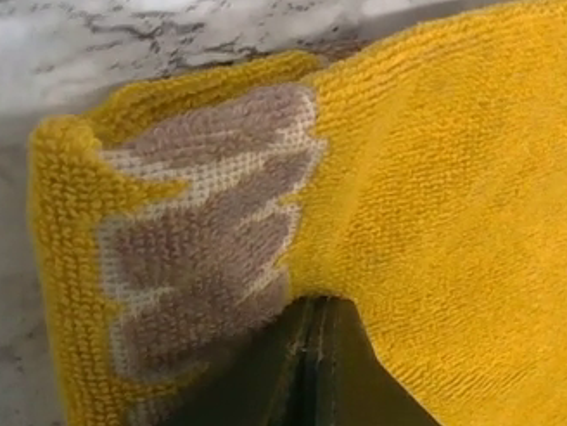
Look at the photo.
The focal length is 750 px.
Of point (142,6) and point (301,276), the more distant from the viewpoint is point (301,276).
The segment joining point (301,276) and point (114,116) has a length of 0.045 metres.
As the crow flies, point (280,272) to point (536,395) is 0.109 metres.
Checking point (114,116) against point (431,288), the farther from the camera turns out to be point (431,288).
